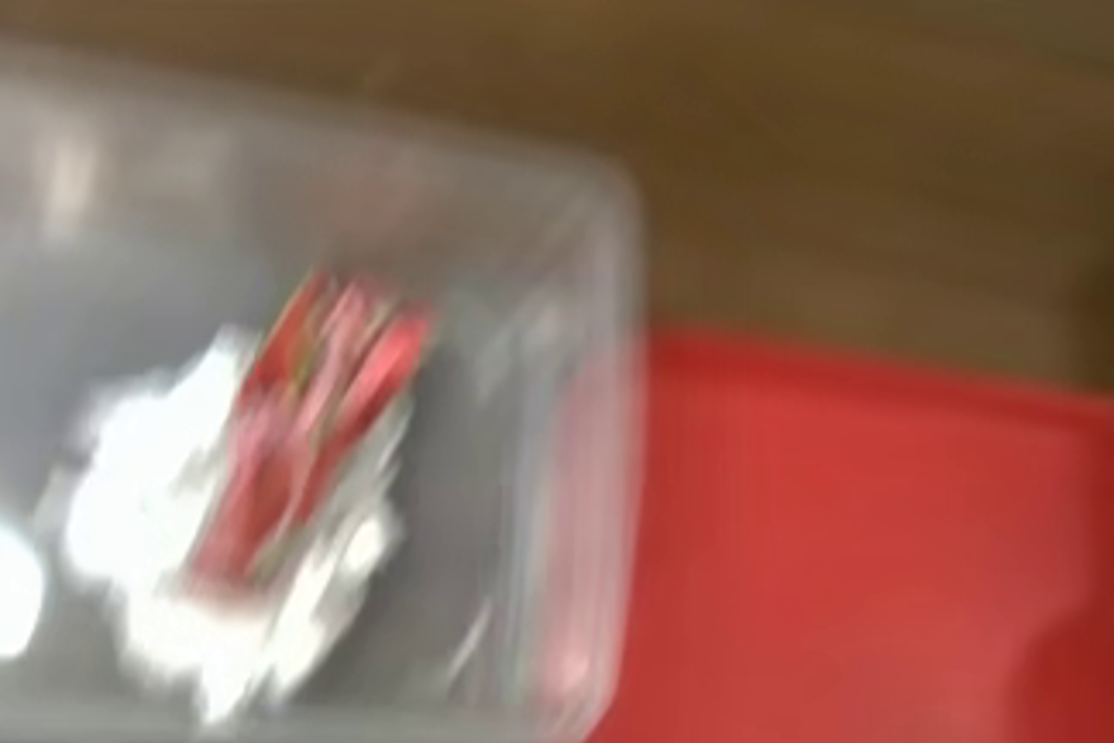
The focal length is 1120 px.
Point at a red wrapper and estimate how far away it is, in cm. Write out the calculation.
Pixel: (352, 338)
Edges: (235, 399), (340, 466)
Apparent size = √((340 − 235)² + (466 − 399)²) = 125 px
Real size ≈ 4.2 cm
Distance = focal length × real size / apparent size = 1120 × 4.2 / 125 = 37.6 cm
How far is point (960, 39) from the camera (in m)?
0.552
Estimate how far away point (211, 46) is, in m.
0.450
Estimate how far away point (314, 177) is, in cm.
37.4
